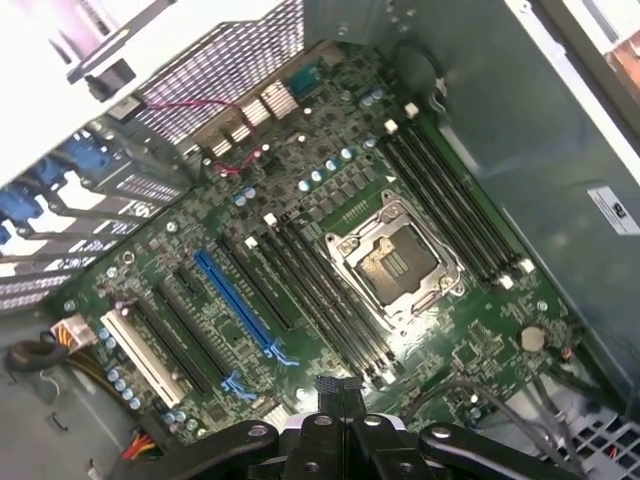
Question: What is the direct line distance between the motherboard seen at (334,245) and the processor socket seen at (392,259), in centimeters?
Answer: 4.8 centimeters

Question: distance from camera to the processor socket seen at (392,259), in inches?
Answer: 12.4 inches

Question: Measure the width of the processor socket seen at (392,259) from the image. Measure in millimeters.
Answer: 76 millimeters

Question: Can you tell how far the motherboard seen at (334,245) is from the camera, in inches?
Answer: 12.3 inches

